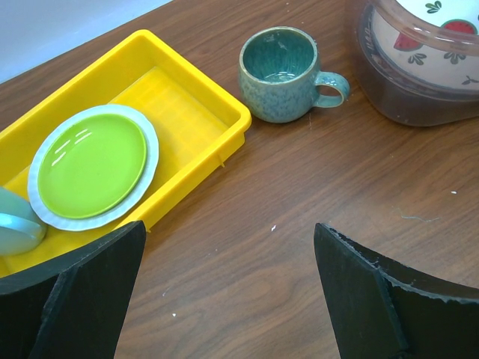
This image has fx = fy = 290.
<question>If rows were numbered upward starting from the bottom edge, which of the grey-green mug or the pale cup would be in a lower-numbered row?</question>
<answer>the pale cup</answer>
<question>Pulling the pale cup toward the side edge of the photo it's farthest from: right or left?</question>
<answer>right</answer>
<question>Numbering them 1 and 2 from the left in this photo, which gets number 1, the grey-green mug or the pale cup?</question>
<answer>the pale cup</answer>
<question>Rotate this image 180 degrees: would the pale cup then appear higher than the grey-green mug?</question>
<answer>yes</answer>
